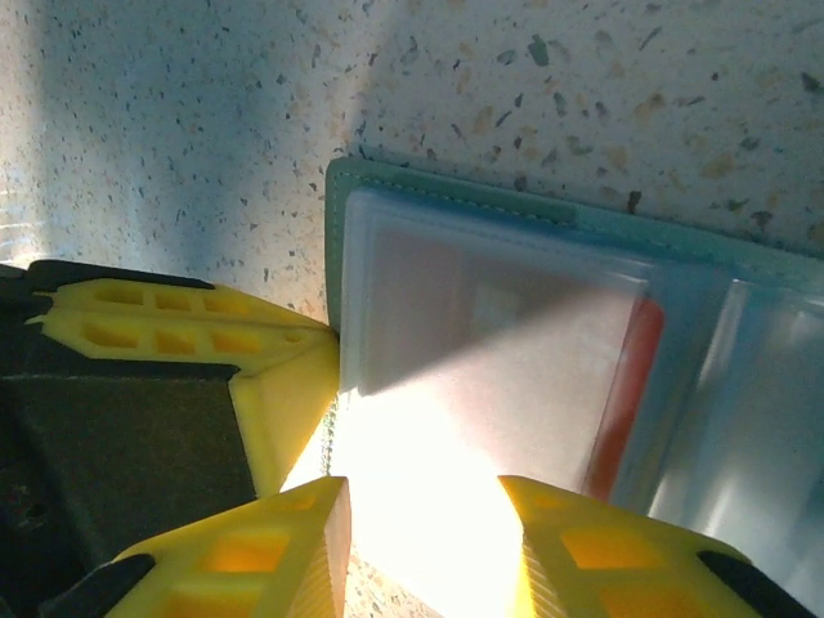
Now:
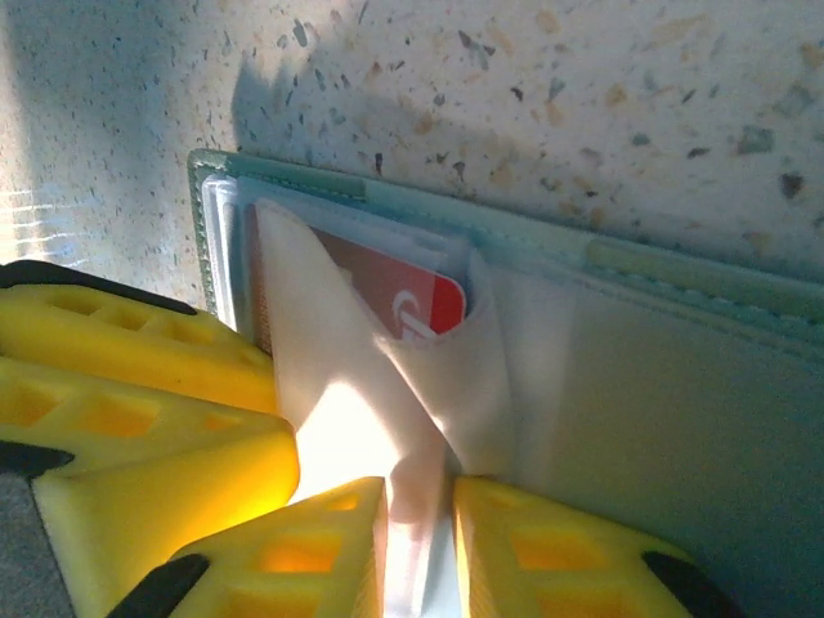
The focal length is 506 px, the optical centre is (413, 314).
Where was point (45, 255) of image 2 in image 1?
[44, 253]
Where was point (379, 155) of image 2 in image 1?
[636, 193]
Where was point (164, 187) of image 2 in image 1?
[265, 196]
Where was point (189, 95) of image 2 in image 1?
[333, 101]
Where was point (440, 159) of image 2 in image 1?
[736, 206]
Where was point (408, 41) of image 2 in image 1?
[717, 77]
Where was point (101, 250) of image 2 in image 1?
[141, 255]
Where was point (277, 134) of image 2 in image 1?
[473, 156]
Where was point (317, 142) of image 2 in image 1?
[538, 170]
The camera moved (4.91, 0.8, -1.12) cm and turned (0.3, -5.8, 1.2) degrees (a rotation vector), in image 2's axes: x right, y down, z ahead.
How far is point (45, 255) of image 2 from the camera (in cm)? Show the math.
Match in image 1: (44, 253)
Lens distortion: small
With the camera's turn undone = (44, 253) rotated by (-0.3, 5.8, -1.2) degrees = (116, 266)
Parallax in x = 116 - 45 = 71 px
Pixels from centre = 116 - 413 = -297 px
Depth = (focal length × move right - pixels from centre × move ahead) / parallax = (506 × 4.91 - (-297) × (-1.12)) / 71 = (2484.46 - 332.64) / 71 = 2151.82 / 71 = 30.3 cm
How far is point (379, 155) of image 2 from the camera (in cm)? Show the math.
Match in image 1: (636, 193)
Lens distortion: small
With the camera's turn undone = (636, 193) rotated by (-0.3, 5.8, -1.2) degrees = (697, 184)
Parallax in x = 697 - 379 = 318 px
Pixels from centre = 697 - 413 = 284 px
Depth = (focal length × move right - pixels from centre × move ahead) / parallax = (506 × 4.91 - 284 × (-1.12)) / 318 = (2484.46 - (-318.08)) / 318 = 2802.54 / 318 = 8.8 cm
